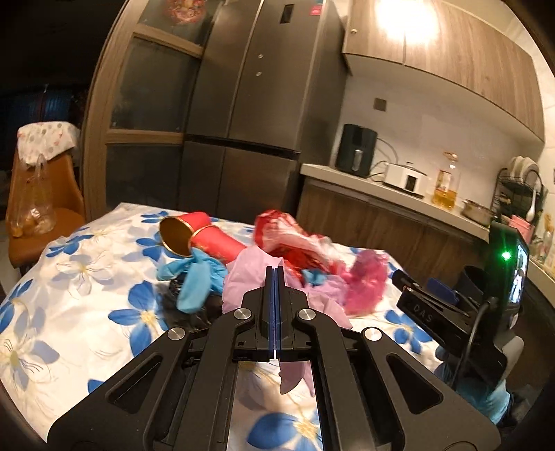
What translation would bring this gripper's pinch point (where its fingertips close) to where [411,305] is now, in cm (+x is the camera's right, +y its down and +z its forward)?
(11.3, 3.5, 0.8)

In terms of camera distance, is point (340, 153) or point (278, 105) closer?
point (278, 105)

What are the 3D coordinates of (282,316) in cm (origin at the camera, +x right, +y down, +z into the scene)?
(0.3, 4.0, 8.3)

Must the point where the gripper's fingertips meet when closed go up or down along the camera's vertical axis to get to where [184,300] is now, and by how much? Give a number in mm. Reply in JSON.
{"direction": "down", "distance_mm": 35}

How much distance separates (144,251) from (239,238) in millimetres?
194

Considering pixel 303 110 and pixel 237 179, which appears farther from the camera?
pixel 237 179

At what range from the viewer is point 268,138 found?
34.31 inches

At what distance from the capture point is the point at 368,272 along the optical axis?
0.278 metres

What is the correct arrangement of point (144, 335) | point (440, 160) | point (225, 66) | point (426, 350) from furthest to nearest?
point (440, 160) → point (225, 66) → point (426, 350) → point (144, 335)

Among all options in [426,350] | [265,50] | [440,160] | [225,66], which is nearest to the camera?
[426,350]

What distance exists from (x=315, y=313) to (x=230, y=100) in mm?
1068

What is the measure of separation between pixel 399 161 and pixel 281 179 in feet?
2.886

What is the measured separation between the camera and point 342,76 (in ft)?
3.635

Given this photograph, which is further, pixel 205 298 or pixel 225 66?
pixel 225 66

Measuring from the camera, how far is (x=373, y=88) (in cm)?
116.3

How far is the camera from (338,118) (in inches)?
50.77

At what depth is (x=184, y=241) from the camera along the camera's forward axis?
1.037ft

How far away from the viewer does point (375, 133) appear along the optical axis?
110.2cm

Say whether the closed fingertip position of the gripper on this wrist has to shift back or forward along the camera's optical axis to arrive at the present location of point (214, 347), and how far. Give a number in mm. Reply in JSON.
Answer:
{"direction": "back", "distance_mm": 71}

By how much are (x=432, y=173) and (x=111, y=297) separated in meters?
1.608

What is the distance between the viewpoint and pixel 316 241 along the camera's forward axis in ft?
0.935

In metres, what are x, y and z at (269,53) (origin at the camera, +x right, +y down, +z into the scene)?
(-0.027, -0.781, 0.761)

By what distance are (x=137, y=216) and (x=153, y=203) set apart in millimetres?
886

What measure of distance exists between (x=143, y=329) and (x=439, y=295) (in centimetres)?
34.0

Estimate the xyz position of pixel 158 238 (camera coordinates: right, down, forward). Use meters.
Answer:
(-0.213, 0.032, 0.343)

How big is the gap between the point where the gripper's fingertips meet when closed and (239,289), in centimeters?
2.6

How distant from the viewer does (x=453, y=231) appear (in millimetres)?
701
